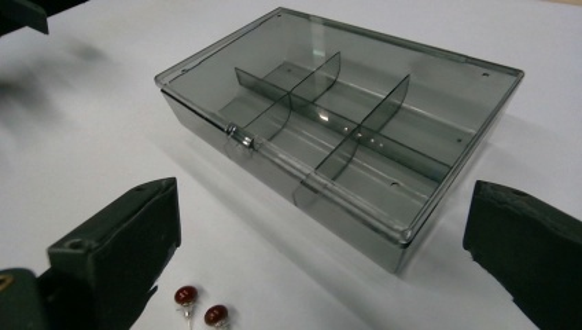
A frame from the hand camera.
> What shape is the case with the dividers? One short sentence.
It's a shallow rectangular box.
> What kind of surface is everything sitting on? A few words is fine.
A plain white tabletop
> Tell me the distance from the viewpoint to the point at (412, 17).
30.1 cm
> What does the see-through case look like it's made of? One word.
Plastic
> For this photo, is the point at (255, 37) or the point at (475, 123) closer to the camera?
the point at (475, 123)
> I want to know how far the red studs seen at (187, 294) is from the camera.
15.0 cm
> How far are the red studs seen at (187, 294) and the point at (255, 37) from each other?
19.2 cm
